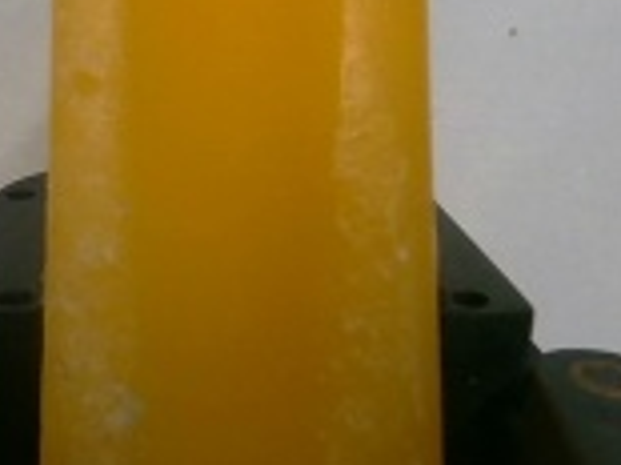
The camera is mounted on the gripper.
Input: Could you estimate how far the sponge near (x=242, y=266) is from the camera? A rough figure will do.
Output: ~0.07 metres.
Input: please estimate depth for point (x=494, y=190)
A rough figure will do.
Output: ~0.16 metres.
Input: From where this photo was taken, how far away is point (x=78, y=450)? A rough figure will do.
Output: ~0.07 metres.
